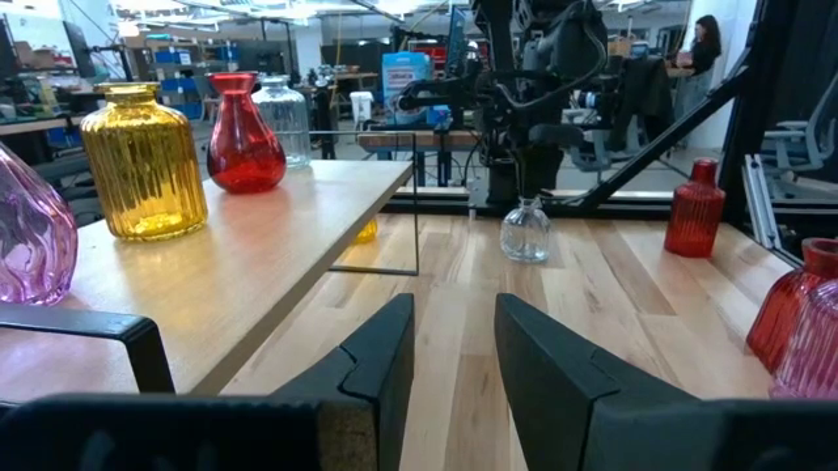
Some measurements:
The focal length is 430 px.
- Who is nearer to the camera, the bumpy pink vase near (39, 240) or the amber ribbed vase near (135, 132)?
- It looks like the bumpy pink vase is nearer.
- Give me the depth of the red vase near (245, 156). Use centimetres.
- Close to 36.4 cm.
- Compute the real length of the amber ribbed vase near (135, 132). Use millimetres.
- close to 94 mm
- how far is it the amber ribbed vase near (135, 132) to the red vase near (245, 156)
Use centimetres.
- Around 11.9 cm, point to point.
